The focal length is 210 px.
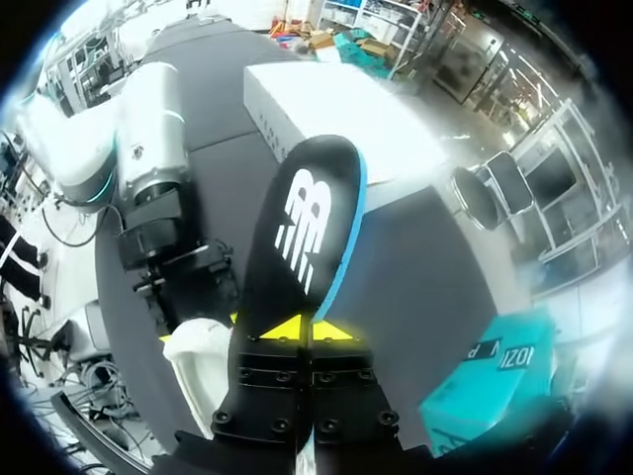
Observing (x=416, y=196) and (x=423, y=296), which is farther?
(x=416, y=196)

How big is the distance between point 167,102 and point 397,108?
41.4 cm

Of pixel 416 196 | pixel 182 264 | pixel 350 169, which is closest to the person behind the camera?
pixel 350 169

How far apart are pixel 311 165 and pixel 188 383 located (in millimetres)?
220

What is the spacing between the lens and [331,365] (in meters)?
0.07

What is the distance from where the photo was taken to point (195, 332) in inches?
5.91

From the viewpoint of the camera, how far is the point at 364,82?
1.222 feet

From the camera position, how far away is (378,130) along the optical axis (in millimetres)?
294

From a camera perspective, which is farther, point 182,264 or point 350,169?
point 182,264

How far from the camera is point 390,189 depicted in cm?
29.4

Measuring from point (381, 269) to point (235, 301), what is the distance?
0.711 ft

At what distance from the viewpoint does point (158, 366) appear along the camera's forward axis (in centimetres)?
19.2

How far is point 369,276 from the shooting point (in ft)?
1.00

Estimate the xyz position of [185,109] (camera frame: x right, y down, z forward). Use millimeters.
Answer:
(-313, -328, 380)

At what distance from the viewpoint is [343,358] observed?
73mm

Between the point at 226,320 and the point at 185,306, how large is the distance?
0.06 metres

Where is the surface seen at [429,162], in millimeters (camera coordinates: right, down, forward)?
(202, -130, 294)

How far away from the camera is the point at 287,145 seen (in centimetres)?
29.6

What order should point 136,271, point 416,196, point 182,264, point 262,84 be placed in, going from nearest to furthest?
point 182,264
point 136,271
point 262,84
point 416,196

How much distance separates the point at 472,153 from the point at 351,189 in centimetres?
320.9

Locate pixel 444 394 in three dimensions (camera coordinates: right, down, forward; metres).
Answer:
(0.220, 0.253, 0.216)

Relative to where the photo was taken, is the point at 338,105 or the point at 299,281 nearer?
the point at 299,281

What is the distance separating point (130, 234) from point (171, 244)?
0.04m
